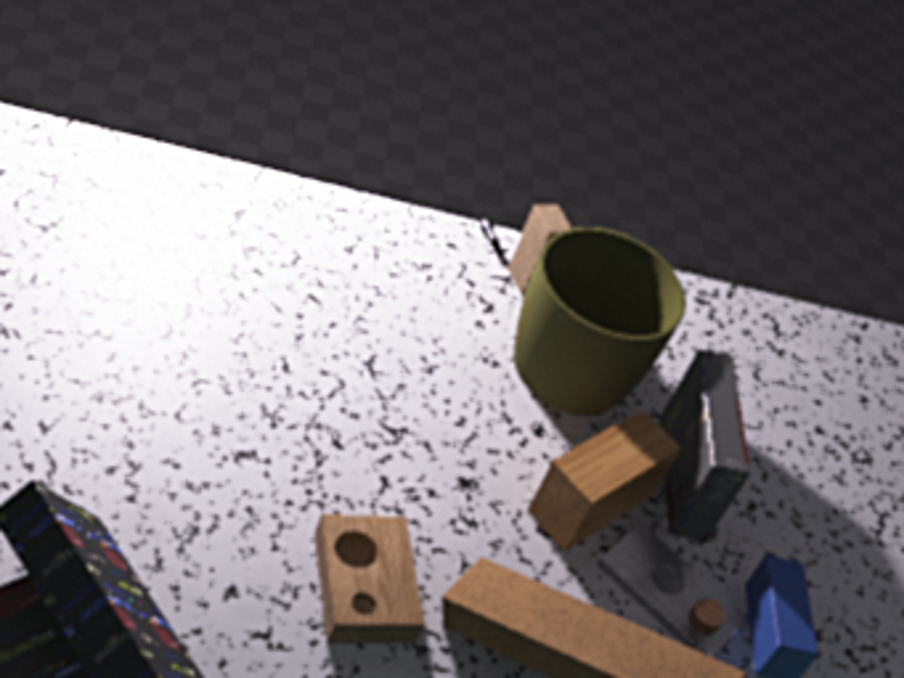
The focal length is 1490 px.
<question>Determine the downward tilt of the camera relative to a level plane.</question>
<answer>around 44°</answer>
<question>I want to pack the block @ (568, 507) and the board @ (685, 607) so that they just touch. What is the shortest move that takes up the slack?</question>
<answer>around 15 mm</answer>
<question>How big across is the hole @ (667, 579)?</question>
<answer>around 26 mm</answer>
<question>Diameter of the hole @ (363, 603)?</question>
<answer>around 17 mm</answer>
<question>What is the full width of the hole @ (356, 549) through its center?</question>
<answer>around 30 mm</answer>
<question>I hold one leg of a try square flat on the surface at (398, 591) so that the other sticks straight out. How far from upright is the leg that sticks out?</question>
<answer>around 0°</answer>
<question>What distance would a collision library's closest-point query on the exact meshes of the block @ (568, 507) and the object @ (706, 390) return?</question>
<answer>around 11 mm</answer>
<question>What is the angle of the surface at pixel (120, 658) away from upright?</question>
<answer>around 53°</answer>
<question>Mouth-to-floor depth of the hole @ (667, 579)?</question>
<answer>around 4 mm</answer>
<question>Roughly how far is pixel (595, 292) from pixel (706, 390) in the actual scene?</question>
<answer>around 151 mm</answer>
